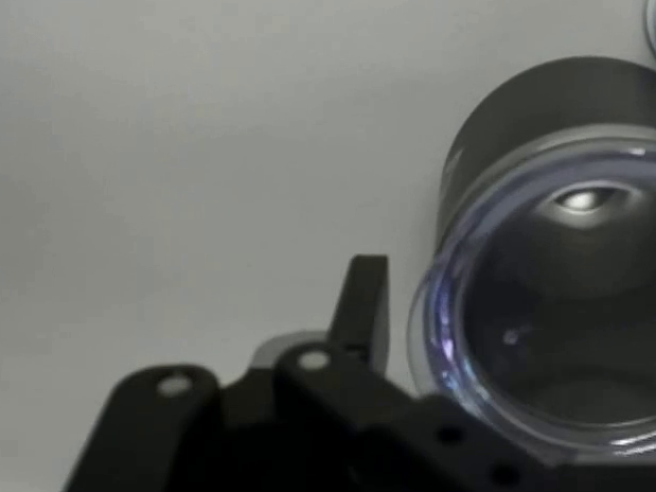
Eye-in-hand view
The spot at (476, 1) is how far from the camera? I'd estimate 10 inches.
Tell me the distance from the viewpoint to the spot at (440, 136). About 11 inches from the camera.
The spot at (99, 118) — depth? The spot at (99, 118) sits about 12 inches away.
